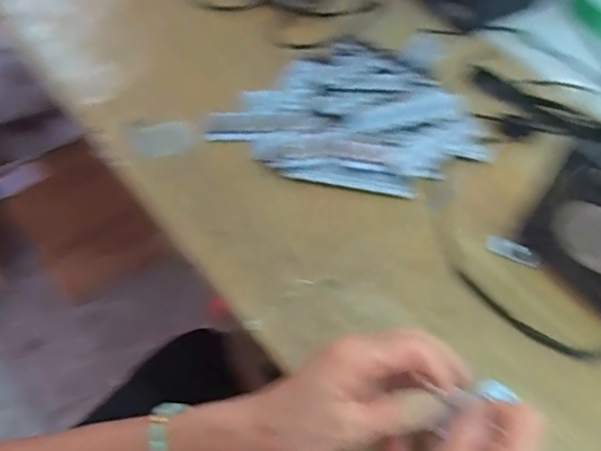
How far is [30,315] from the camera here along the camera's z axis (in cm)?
125.7

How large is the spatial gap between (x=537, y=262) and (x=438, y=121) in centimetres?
16.2

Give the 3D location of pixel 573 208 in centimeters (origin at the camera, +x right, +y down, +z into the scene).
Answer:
(19.7, -1.2, 37.8)

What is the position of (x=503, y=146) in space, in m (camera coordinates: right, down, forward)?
(0.193, -0.075, 0.503)

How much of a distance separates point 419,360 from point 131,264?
3.402ft

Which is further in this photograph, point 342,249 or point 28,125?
point 28,125

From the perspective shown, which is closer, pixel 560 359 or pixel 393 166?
pixel 560 359

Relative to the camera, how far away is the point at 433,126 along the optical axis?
505 mm

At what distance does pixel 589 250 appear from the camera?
387 mm

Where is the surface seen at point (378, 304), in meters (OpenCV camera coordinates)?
(0.062, 0.062, 0.425)

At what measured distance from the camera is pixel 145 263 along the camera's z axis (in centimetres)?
126.8

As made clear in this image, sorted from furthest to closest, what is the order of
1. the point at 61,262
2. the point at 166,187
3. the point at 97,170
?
1. the point at 61,262
2. the point at 97,170
3. the point at 166,187

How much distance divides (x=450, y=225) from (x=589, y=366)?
15.2cm

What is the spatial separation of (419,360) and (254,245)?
16.8 cm

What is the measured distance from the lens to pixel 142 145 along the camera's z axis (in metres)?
0.501

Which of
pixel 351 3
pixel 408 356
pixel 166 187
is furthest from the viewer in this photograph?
pixel 351 3

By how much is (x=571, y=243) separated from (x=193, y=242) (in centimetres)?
28.9

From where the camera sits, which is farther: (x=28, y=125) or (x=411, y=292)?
(x=28, y=125)

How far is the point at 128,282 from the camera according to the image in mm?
1290

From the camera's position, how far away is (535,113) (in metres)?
0.528

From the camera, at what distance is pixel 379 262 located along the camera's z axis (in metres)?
0.441

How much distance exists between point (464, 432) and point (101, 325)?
1.097 metres

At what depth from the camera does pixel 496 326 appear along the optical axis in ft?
1.376
